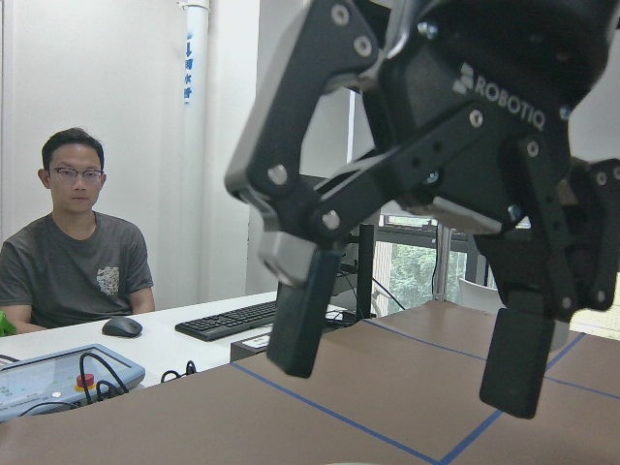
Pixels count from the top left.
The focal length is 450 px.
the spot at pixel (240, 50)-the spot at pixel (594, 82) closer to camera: The spot at pixel (594, 82).
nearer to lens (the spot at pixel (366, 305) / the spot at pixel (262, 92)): The spot at pixel (262, 92).
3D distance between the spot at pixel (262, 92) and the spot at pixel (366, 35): 0.035 meters.
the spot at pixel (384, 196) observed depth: 0.142 meters.
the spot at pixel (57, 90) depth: 2.252 meters.
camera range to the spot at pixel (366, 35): 0.132 meters.
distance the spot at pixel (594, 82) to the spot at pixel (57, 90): 2.590 meters.
